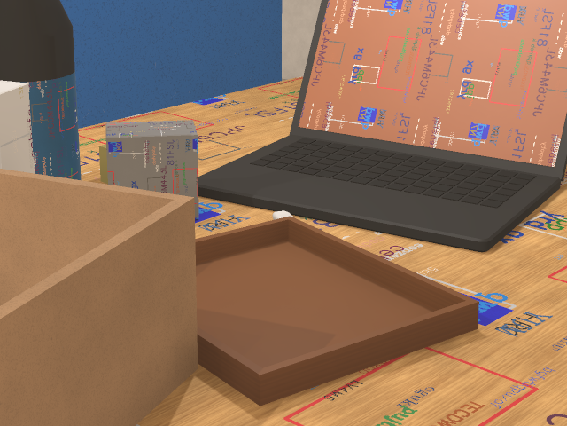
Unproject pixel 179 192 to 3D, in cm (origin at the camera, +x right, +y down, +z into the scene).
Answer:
(-9.3, -1.9, 102.3)

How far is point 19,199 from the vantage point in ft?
2.50

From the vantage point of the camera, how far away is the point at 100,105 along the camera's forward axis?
1.55 meters

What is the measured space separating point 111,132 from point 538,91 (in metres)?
0.43

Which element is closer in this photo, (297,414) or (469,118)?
(297,414)

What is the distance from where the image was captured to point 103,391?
64.6 cm

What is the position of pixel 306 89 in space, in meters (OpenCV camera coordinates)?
(0.025, -0.137, 1.267)

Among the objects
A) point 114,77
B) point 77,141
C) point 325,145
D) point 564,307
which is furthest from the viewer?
point 114,77

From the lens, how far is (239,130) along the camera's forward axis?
132.7 cm

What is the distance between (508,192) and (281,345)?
37.7 cm

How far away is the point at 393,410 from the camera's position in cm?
70.7

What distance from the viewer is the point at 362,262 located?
0.90m

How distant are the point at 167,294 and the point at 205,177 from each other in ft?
1.38

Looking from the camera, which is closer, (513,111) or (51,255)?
(51,255)

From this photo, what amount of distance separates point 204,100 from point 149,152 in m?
0.46

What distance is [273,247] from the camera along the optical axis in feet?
3.16

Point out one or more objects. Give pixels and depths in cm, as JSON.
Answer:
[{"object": "box", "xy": [154, 157], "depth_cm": 100.9}, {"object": "laptop", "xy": [419, 122], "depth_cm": 119.9}]

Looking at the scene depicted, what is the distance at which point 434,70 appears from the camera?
120.1 cm
